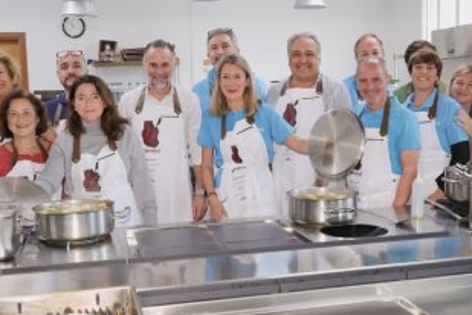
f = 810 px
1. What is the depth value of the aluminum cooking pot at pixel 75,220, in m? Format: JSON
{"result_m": 2.80}
